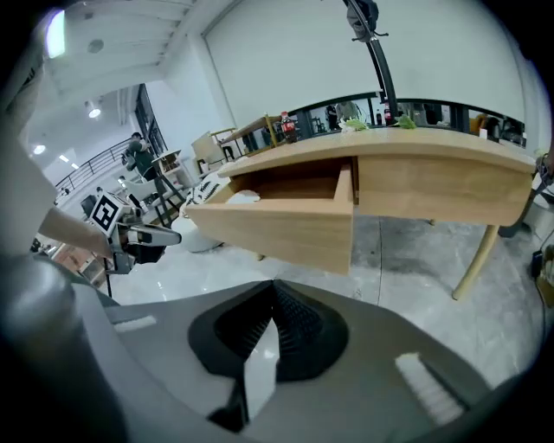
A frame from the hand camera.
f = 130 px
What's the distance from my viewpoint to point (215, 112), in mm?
1364
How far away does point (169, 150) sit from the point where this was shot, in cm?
261.4
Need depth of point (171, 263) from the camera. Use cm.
78.8
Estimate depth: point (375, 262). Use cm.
42.5
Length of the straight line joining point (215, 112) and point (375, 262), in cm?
212.6
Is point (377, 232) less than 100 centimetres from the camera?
Yep.
